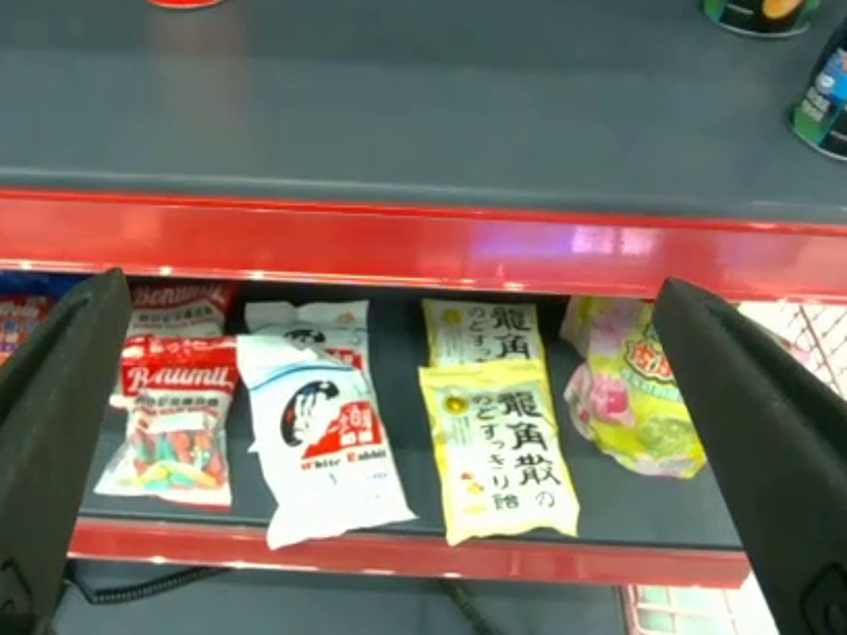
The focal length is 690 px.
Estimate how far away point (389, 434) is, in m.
0.636
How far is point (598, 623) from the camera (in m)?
0.880
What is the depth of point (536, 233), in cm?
31.0
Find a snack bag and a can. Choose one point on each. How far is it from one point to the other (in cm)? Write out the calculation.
Snack bag: pixel (505, 480), depth ≈ 59.5 cm
Can: pixel (754, 5), depth ≈ 39.1 cm
Gap across the image ≈ 33.2 cm
Depth gap = 59.5 - 39.1 = 20.4 cm
Distance = √(gap across the image² + depth gap²) = √(33.2² + 20.4²) = 39.0 cm
